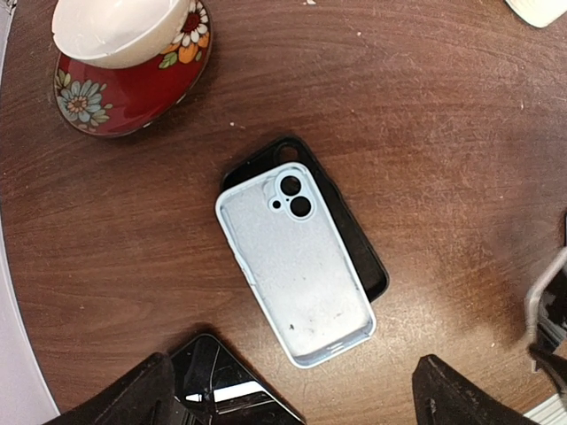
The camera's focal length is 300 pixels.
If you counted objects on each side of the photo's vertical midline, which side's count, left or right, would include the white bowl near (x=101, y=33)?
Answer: Left.
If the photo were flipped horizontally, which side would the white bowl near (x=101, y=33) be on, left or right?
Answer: Right.
